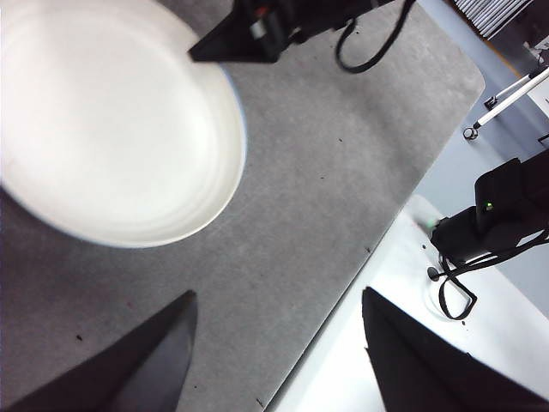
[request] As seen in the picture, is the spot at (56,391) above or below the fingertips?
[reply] In the picture, the spot at (56,391) is below the fingertips.
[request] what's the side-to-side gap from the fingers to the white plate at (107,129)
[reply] Approximately 13.8 cm left.
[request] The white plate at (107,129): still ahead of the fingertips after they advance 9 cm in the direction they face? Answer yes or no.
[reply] Yes.
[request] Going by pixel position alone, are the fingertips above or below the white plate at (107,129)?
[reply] In the 2D image, the fingertips are below the white plate at (107,129).
